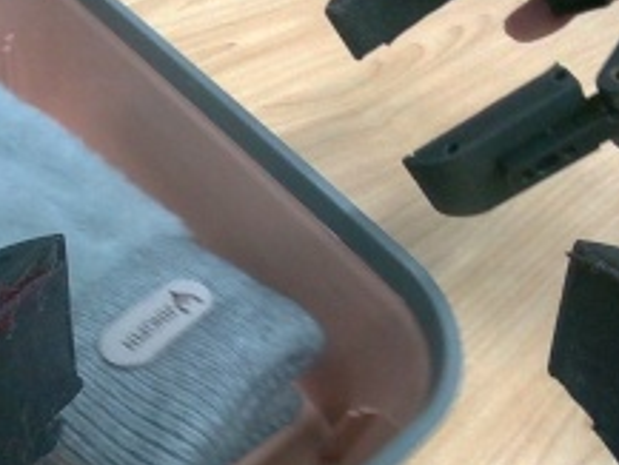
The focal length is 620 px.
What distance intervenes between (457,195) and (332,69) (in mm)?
266

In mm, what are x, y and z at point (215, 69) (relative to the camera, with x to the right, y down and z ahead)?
(-57, -98, 372)

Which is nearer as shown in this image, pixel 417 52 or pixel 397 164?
pixel 397 164

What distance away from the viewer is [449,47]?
1.460 feet

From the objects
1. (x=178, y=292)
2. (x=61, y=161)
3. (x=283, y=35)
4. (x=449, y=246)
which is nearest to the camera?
(x=178, y=292)

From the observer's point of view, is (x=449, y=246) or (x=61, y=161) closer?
(x=61, y=161)

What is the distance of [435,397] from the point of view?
0.507 ft

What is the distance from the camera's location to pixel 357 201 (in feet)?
1.063

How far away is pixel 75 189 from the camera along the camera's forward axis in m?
0.202

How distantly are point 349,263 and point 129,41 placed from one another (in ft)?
0.401

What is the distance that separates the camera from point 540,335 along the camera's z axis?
0.292 meters

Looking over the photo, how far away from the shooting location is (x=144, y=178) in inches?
10.09

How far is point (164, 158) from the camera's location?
0.791ft

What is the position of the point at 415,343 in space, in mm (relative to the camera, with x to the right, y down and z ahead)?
(29, 31, 175)

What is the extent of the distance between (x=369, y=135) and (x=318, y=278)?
0.179 meters

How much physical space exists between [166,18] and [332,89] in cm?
11.8

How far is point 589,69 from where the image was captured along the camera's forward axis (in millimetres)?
467

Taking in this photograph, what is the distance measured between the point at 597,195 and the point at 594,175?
1.8 centimetres

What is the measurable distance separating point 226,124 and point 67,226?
0.205ft

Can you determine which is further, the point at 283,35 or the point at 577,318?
the point at 283,35

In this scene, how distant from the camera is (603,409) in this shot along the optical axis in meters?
0.091

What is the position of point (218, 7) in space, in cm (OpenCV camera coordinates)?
(-6.2, -15.2, 41.9)

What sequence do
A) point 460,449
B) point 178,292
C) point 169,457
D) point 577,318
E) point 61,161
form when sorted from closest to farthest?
point 577,318 → point 169,457 → point 178,292 → point 61,161 → point 460,449
